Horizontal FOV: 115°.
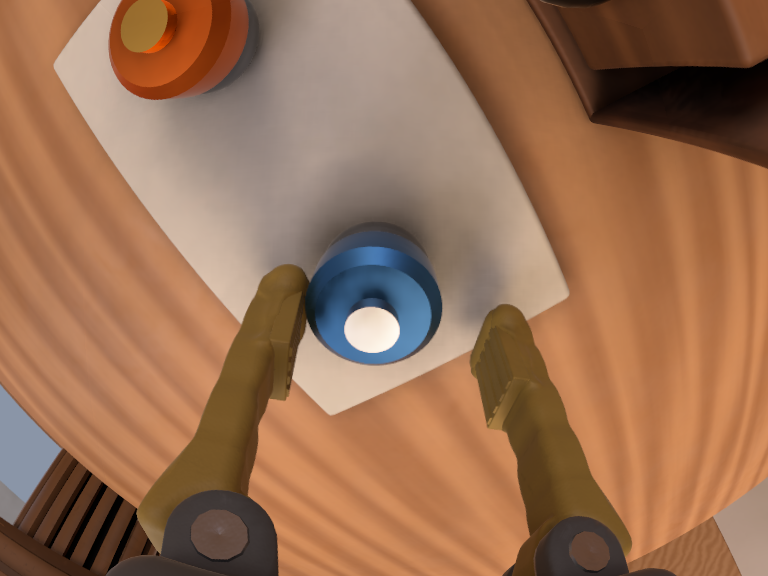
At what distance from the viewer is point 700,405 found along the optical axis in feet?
0.671

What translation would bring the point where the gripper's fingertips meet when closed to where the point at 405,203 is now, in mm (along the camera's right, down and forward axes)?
(4, -43, -1)

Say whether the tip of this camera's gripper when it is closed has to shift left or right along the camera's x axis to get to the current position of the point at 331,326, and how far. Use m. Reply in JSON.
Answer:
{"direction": "left", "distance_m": 0.020}

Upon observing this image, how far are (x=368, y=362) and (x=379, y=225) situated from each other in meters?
0.047

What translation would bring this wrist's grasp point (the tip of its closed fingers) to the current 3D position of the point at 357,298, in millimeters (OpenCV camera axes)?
(-12, -9, -21)

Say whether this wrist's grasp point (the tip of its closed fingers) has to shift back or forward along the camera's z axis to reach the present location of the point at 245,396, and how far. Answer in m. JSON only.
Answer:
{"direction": "back", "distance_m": 0.058}

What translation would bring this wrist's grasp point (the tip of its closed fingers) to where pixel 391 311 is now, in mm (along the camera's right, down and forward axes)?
(-2, -6, -25)

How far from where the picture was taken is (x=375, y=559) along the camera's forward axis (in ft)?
0.965

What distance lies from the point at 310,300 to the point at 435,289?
3.9cm

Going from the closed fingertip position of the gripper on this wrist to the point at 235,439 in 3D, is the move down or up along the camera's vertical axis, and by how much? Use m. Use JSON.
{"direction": "down", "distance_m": 0.017}

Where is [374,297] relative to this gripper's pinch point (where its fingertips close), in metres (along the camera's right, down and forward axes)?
(-0.007, -0.010, -0.021)

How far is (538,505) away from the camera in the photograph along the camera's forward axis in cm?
7.5

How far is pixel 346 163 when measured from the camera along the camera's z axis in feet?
0.420

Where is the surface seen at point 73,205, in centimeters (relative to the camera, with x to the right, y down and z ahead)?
(-15.6, -4.1, 14.5)

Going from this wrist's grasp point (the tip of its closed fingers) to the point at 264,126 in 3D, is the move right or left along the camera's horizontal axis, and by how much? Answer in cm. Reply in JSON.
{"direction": "left", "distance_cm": 4.6}

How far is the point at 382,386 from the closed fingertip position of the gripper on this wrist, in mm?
51

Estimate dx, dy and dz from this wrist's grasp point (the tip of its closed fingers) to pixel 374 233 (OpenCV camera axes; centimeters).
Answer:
(-0.7, -3.0, -1.4)

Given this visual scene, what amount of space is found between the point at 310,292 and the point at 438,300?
40 millimetres

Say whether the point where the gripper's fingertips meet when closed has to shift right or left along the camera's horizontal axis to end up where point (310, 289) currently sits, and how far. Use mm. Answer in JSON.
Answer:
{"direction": "left", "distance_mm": 27}

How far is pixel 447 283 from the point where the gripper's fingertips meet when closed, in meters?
0.029
